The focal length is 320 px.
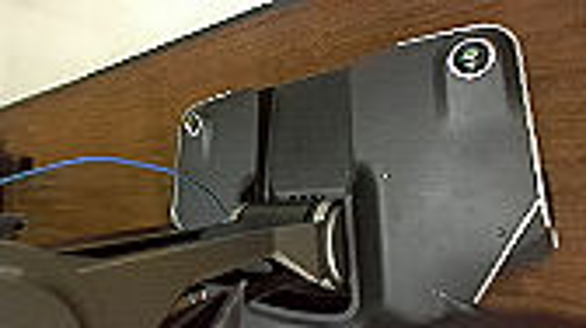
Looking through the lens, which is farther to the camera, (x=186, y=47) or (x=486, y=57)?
(x=186, y=47)

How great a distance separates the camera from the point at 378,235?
1.469ft

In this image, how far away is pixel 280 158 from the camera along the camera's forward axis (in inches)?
23.93

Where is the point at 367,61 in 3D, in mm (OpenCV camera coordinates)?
(120, -164, 503)

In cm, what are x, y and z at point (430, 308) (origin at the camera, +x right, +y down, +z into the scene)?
(17.4, 18.3, 39.6)

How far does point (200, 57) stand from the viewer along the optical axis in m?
1.018

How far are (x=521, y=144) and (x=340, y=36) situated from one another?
1.716 feet

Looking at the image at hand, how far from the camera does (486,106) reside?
0.412 meters

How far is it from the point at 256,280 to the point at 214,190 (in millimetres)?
317

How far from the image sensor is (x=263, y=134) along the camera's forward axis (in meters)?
0.618

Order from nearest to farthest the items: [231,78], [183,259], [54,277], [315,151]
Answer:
[54,277]
[183,259]
[315,151]
[231,78]

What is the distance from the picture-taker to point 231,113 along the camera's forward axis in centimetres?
64.9

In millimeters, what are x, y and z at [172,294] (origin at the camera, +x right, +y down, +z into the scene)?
(-83, 91, 217)

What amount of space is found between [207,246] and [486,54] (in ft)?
1.363

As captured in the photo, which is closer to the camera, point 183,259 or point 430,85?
point 183,259

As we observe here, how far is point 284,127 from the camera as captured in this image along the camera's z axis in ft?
2.038

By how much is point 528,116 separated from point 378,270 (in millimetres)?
273

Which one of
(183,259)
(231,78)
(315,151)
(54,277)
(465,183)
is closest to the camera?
(54,277)

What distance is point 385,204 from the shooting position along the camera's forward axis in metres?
0.452

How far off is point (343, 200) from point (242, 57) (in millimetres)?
639

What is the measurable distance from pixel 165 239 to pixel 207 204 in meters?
0.368

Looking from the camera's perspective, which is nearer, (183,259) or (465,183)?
(183,259)

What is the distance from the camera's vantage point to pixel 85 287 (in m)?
0.166
